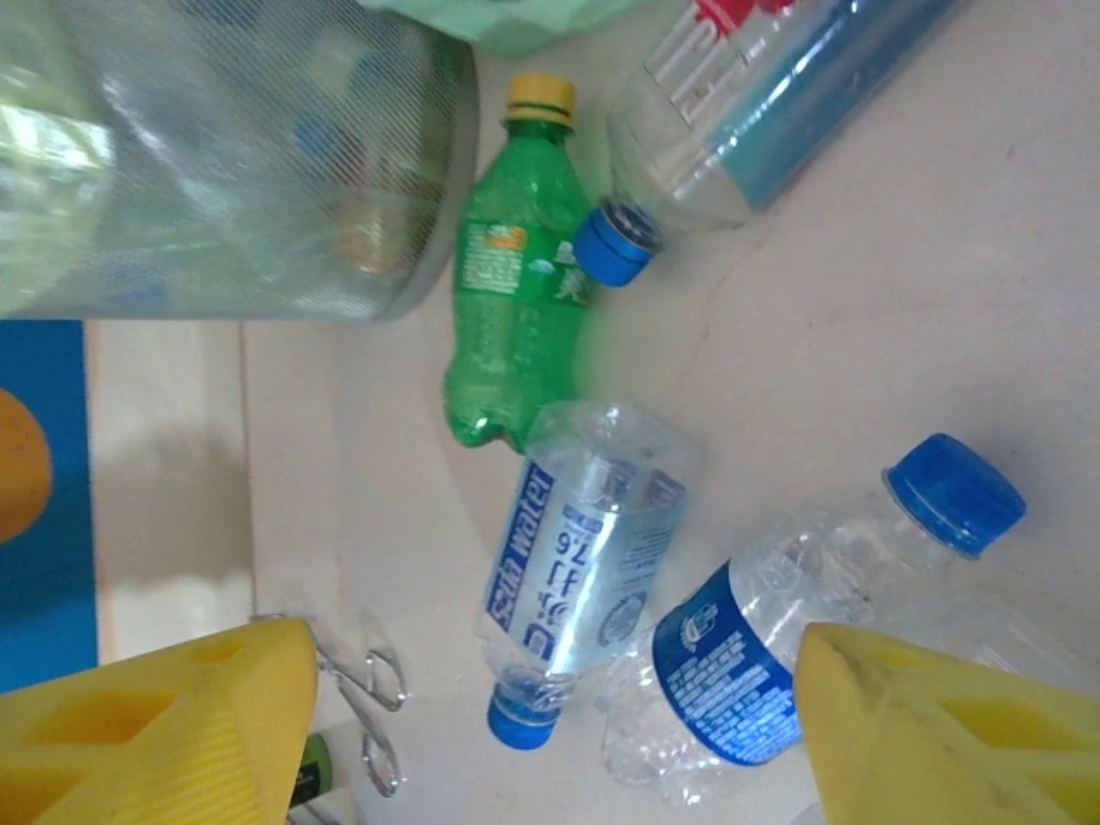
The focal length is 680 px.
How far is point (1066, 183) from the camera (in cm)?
18.1
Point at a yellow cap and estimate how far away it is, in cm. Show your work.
Location: (537, 95)
Edge pixels: (509, 94), (574, 103)
Apparent size = √((574 - 509)² + (103 - 94)²) = 66 px
Physical size ≈ 2.8 cm
Distance from the camera = focal length · physical size / apparent size = 680 · 2.8 / 66 = 28.8 cm
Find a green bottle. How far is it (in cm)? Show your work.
Location: (521, 287)
Edge pixels: (508, 441), (541, 77)
Apparent size = √((541 - 508)² + (441 - 77)²) = 365 px
Physical size ≈ 15.4 cm
Distance from the camera = focal length · physical size / apparent size = 680 · 15.4 / 365 = 28.7 cm
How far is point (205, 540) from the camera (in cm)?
70.7
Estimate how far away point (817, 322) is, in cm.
23.4
